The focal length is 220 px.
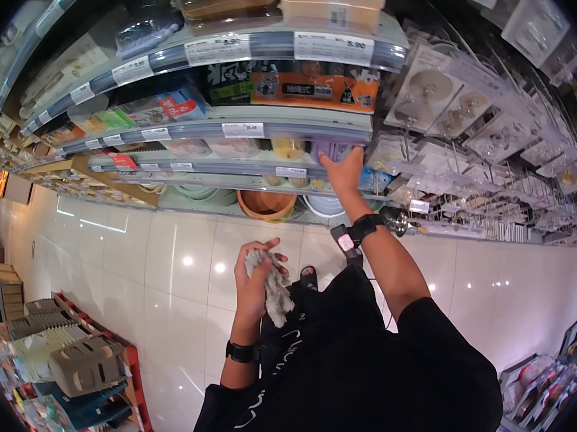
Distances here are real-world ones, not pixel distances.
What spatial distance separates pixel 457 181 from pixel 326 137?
44.3cm

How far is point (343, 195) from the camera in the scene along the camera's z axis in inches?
16.48

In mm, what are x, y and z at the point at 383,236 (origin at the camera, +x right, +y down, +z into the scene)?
(167, 36, 367)

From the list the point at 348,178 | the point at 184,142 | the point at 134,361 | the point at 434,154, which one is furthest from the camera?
the point at 134,361

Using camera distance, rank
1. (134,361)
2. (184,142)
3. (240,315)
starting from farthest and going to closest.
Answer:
1. (134,361)
2. (184,142)
3. (240,315)

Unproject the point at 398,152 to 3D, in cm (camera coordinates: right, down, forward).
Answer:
(28.8, -16.8, 51.7)

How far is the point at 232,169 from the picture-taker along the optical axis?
72.5 centimetres

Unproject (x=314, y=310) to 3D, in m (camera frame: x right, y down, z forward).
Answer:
(0.062, 0.227, 0.497)

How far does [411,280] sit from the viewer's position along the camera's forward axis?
12.53 inches

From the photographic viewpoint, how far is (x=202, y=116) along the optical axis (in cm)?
43.2

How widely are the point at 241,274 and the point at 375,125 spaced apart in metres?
0.496

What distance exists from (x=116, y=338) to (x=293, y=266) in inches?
70.37

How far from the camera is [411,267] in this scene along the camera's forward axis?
329 millimetres

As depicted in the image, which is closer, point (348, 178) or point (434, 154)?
point (348, 178)

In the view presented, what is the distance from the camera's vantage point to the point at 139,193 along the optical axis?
1.131 m

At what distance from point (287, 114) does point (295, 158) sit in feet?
0.701

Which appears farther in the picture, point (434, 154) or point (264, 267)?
point (434, 154)

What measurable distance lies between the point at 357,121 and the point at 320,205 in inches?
26.42

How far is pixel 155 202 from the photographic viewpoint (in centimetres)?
132.5

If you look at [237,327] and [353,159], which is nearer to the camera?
[237,327]

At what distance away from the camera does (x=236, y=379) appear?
0.312 meters

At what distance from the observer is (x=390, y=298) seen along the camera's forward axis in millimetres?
327

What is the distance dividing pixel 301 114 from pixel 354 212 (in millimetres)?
225
